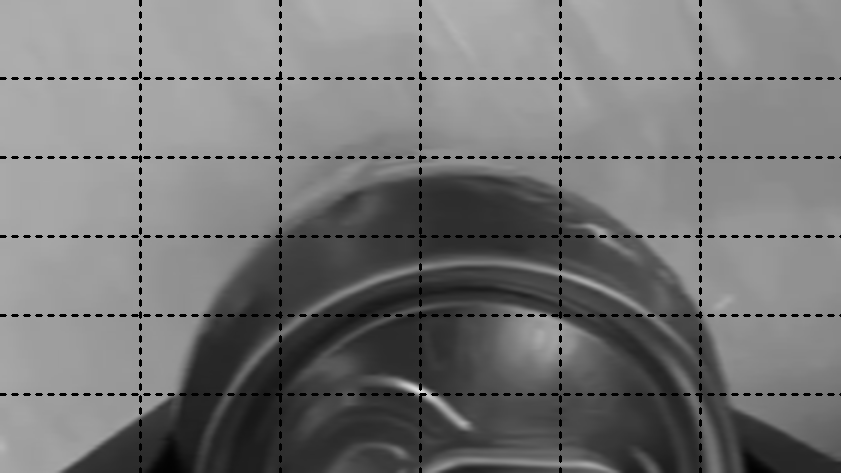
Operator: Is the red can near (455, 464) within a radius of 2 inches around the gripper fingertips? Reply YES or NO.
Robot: YES
